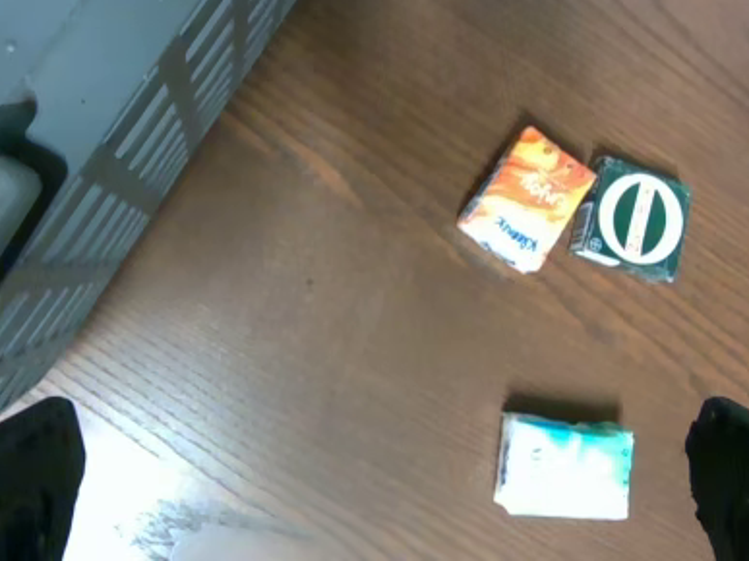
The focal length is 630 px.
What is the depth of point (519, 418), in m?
0.36
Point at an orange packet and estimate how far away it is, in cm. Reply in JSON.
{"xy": [519, 211], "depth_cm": 36.9}
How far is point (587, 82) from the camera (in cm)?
42.2
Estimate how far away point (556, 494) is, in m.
0.35
